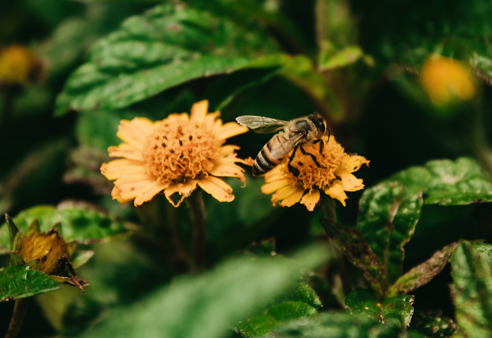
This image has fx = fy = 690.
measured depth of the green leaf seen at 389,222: 10.1 centimetres
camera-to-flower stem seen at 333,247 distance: 10.2 centimetres
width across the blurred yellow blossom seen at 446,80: 1.3 centimetres
